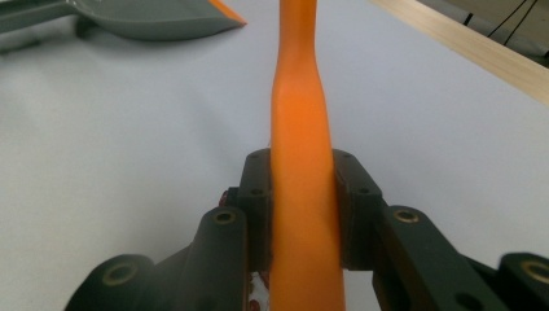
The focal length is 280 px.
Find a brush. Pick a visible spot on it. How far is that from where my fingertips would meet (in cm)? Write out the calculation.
Where the fingertips would meet: at (296, 171), depth ≈ 11.2 cm
Brush: at (302, 188), depth ≈ 8.8 cm
Forward = object depth - fingertip depth = 8.8 - 11.2 = -2.4 cm
Right of the fingertips ≈ 0.0 cm
Down from the fingertips ≈ 0.4 cm
Straight-line distance = √(forward² + right² + down²) = √((-2.4)² + 0.0² + 0.4²) = 2.4 cm
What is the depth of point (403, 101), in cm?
25.1
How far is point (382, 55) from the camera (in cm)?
28.9
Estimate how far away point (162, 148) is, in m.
0.212
